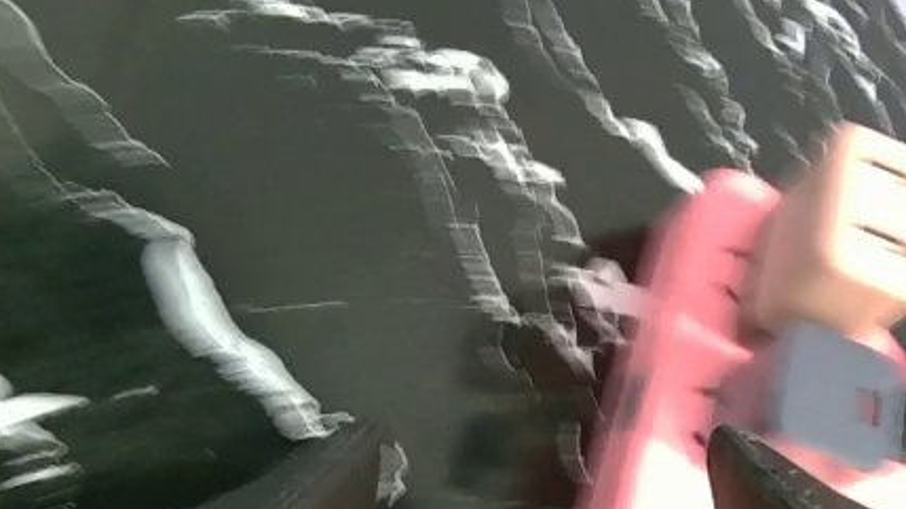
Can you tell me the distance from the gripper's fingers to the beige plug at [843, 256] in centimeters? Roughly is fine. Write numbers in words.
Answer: Seven centimetres
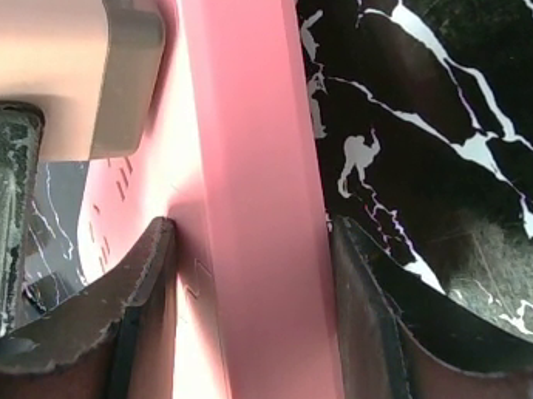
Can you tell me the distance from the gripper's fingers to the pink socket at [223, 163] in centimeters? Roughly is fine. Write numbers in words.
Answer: Three centimetres
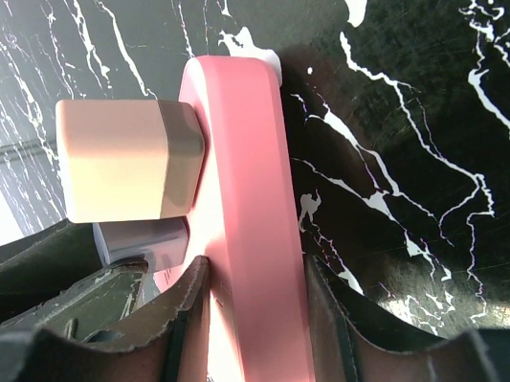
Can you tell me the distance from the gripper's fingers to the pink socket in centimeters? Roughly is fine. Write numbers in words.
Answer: Three centimetres
